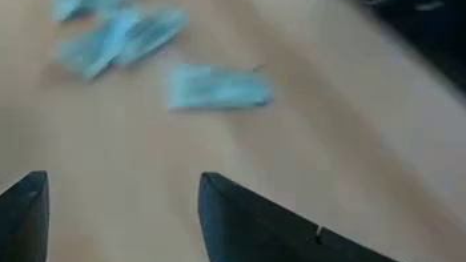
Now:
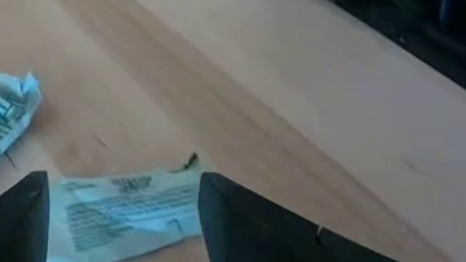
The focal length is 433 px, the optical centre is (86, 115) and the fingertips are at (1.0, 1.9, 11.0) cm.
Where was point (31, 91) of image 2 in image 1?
[174, 21]
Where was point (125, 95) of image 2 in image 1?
[225, 32]
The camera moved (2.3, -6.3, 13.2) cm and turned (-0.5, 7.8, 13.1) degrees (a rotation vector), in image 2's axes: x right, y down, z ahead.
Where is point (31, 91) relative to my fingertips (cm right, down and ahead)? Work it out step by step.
Same point in image 1: (174, 21)
Lens distortion: small
Corrected for the turn = (174, 21) rotated by (0.5, -7.8, -13.1) degrees = (91, 8)
Parallax in y = 8 − 91 = -83 px
Pixels from centre = 8 − 115 = -107 px
Depth = (focal length × move down − pixels from centre × move ahead) ÷ parallax = (433 × (-6.3) − (-107) × 13.2) ÷ (-83) = (-2727.9 − (-1412.4)) ÷ (-83) = -1315.5 ÷ (-83) = 15.8 cm
Right of the camera = (x − centre x) × depth ÷ focal length = (31 − 86) × 15.8 ÷ 433 = -2.0 cm
Down from the camera = (y − centre y) × depth ÷ focal length = (91 − 115) × 15.8 ÷ 433 = -0.9 cm
Offset = (right, down, depth) − fingertips = (-2.0, -0.9, 15.8) − (1.0, 1.9, 11.0) = (-3.0, -2.8, 4.8) cm
Between the fingers? no
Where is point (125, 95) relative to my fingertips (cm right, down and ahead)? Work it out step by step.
Same point in image 1: (225, 32)
Lens distortion: small
Corrected for the turn = (225, 32) rotated by (0.5, -7.8, -13.1) degrees = (141, 9)
Parallax in y = 9 − 95 = -86 px
Pixels from centre = 9 − 115 = -106 px
Depth = (focal length × move down − pixels from centre × move ahead) ÷ parallax = (433 × (-6.3) − (-106) × 13.2) ÷ (-86) = (-2727.9 − (-1399.2)) ÷ (-86) = -1328.7 ÷ (-86) = 15.5 cm
Right of the camera = (x − centre x) × depth ÷ focal length = (125 − 86) × 15.5 ÷ 433 = 1.4 cm
Down from the camera = (y − centre y) × depth ÷ focal length = (95 − 115) × 15.5 ÷ 433 = -0.7 cm
Offset = (right, down, depth) − fingertips = (1.4, -0.7, 15.5) − (1.0, 1.9, 11.0) = (0.4, -2.6, 4.5) cm
Between the fingers? no
